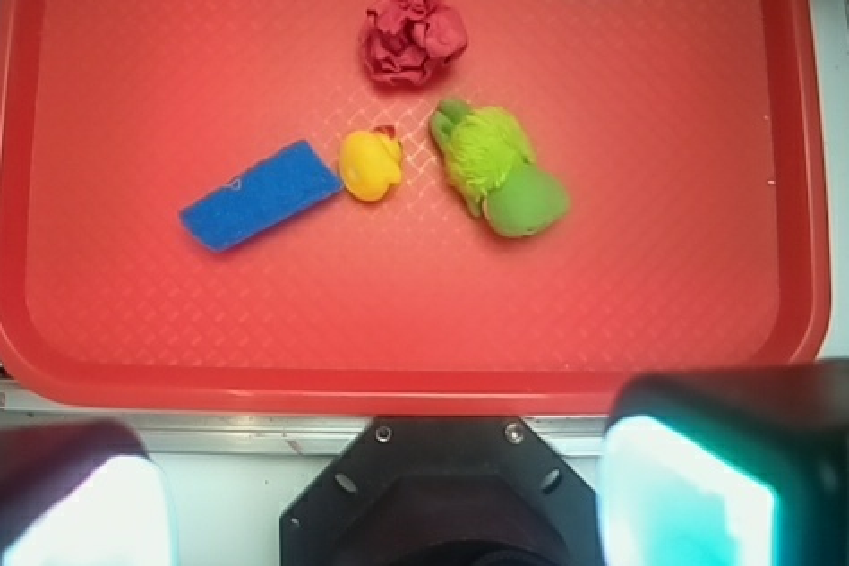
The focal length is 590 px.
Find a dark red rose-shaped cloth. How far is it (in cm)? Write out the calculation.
Pixel: (412, 29)
Edges: (362, 67), (444, 3)
Span in the image = √((444 − 362)² + (67 − 3)²) = 104 px
Physical span ≈ 4.9 cm
Depth = focal length × physical span ÷ span in the image = 590 × 4.9 ÷ 104 = 27.8 cm
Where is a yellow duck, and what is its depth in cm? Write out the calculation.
Pixel: (371, 163)
Edges: (370, 129), (370, 201)
Span in the image = 201 − 129 = 72 px
Physical span ≈ 3.4 cm
Depth = focal length × physical span ÷ span in the image = 590 × 3.4 ÷ 72 = 27.9 cm
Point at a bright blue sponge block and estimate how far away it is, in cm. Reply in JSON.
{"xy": [260, 196], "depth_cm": 27.6}
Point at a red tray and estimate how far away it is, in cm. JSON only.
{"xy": [119, 47], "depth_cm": 29.5}
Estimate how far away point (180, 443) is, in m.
0.285
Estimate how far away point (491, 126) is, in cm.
27.2
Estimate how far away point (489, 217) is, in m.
0.275
